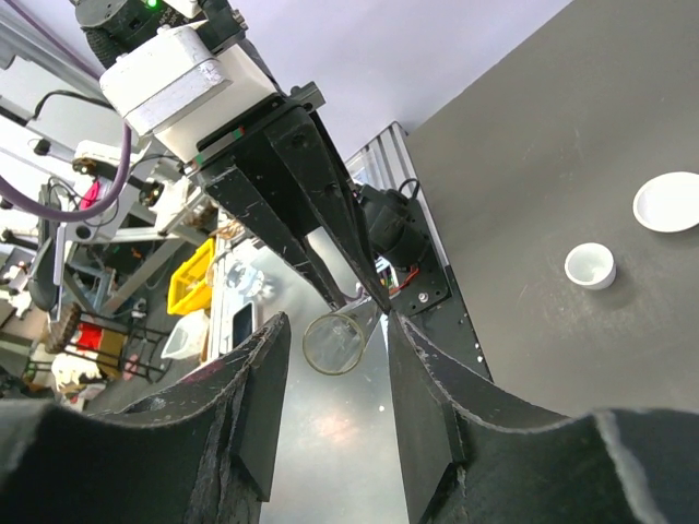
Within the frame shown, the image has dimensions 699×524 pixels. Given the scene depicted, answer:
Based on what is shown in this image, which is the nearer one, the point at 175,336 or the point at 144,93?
the point at 144,93

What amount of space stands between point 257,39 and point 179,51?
59.8 centimetres

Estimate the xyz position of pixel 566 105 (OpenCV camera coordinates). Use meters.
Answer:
(0.290, -0.215, 0.567)

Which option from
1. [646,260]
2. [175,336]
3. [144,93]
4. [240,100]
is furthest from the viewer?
[175,336]

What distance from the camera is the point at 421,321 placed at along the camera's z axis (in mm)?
585

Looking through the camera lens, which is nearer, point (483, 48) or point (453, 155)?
point (453, 155)

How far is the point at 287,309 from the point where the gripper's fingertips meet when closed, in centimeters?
68.1

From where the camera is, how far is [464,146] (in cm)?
66.9

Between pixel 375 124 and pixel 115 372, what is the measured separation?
3096 millimetres

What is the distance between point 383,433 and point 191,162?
0.45 meters

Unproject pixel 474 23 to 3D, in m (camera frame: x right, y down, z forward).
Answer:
(0.205, -0.397, 0.695)

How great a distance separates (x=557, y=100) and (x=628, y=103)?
0.307 feet

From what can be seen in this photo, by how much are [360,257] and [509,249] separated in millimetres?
357

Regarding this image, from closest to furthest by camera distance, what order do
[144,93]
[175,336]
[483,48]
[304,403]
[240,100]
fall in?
[144,93]
[240,100]
[304,403]
[483,48]
[175,336]

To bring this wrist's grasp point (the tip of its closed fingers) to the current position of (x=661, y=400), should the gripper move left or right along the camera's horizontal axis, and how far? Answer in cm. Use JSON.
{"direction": "right", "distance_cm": 27.8}

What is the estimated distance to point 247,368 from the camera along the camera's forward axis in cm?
9.4

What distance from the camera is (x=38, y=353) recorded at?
11.149 ft

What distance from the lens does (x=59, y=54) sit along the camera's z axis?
0.62 metres

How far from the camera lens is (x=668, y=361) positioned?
0.38 metres

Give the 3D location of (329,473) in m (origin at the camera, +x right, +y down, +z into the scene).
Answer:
(-0.028, 0.287, 0.587)

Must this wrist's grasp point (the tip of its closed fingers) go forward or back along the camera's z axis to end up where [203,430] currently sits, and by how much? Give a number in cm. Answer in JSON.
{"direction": "back", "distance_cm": 9.2}

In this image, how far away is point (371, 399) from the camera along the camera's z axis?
0.59 metres

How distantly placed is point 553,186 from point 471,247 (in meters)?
0.13

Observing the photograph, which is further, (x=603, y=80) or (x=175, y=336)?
(x=175, y=336)

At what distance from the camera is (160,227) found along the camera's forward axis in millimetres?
1462

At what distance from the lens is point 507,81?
662mm

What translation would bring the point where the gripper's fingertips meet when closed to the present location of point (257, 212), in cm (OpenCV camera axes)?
(-4.4, -4.8, 7.2)
